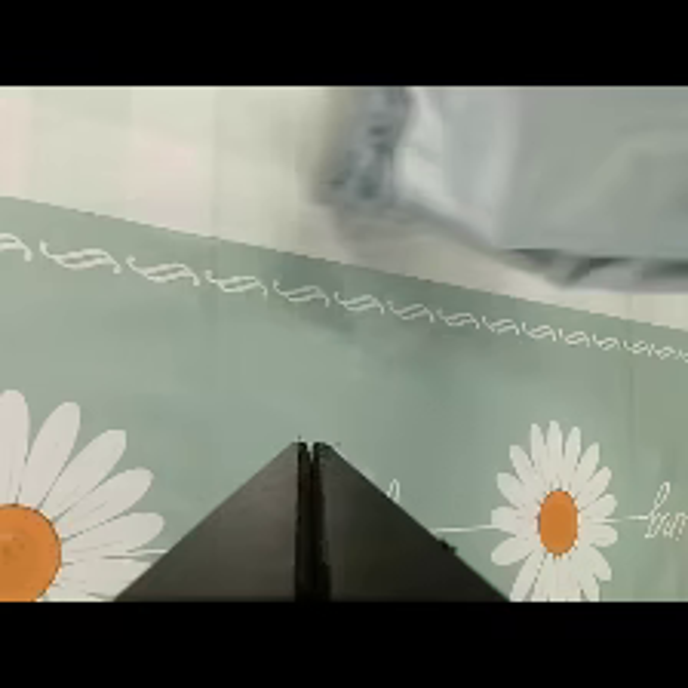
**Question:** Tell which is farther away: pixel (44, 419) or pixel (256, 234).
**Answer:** Pixel (256, 234).

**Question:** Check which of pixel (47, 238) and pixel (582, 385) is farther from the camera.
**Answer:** pixel (582, 385)

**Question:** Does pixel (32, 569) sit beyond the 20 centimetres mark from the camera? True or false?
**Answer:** True

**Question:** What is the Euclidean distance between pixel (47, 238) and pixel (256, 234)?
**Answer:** Roughly 9.5 centimetres.

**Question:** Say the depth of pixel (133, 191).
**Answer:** 30.7 centimetres.

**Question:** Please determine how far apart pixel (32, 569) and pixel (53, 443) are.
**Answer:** 4.6 centimetres

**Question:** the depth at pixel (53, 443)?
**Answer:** The depth is 27.7 centimetres.

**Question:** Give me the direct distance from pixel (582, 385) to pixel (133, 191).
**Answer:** Somewhere around 30.9 centimetres.

